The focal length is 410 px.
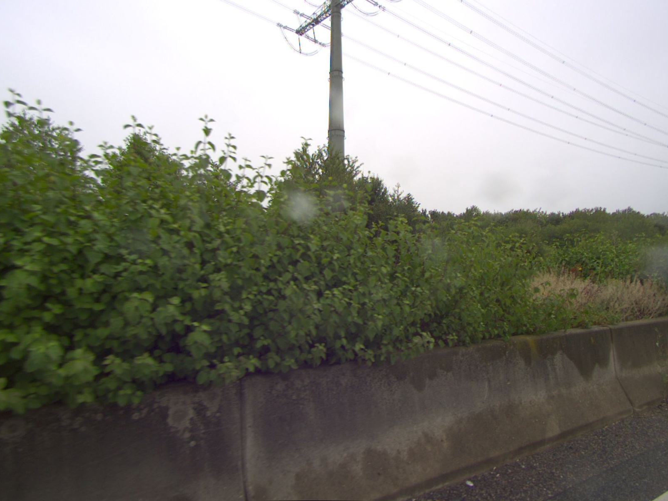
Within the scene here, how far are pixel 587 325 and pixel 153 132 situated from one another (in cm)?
427

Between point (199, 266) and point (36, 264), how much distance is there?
87cm

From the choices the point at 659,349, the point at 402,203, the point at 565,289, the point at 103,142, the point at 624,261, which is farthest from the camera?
the point at 402,203

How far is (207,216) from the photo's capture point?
8.79 ft

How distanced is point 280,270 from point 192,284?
56 cm

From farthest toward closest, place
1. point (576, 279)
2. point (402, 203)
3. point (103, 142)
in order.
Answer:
point (402, 203) > point (576, 279) > point (103, 142)

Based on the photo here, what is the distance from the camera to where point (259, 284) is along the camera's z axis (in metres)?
2.36

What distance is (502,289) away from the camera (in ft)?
12.9

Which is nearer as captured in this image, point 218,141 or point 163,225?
point 163,225

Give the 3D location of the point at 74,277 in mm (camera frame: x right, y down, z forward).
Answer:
(-1283, 127, 1976)

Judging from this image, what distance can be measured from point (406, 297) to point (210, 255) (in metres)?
1.35

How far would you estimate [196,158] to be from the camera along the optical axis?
2.34 metres

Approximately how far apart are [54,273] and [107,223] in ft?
1.63

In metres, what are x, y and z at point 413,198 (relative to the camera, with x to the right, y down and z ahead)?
(7.32, -4.68, 38.65)

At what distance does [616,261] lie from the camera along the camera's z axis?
261 inches

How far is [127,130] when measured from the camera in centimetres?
233

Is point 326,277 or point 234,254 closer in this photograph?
point 234,254

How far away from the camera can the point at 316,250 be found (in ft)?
9.42

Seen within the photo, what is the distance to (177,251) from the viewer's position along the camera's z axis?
6.96ft

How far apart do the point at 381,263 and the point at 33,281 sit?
2.15 m

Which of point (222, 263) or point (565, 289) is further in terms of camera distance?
point (565, 289)

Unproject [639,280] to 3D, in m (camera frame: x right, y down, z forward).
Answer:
(3.73, 0.36, 5.20)

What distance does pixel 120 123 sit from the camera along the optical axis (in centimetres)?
236
